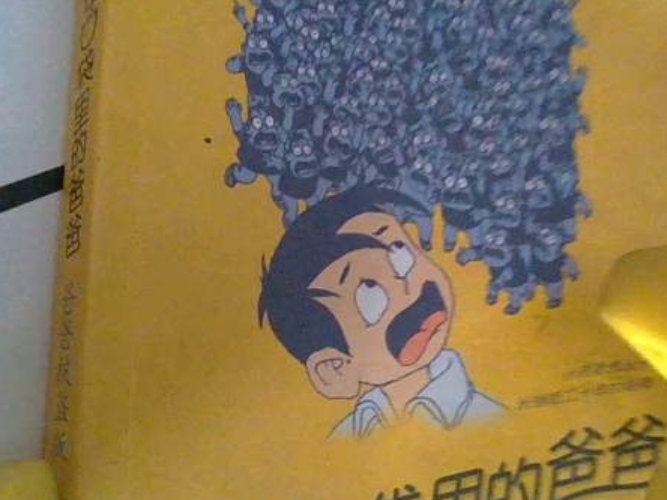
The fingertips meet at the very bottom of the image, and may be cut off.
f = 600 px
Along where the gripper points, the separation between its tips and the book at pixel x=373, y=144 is 60 mm.
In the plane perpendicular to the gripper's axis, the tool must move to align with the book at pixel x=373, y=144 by 5 mm to the right and 40 mm up.
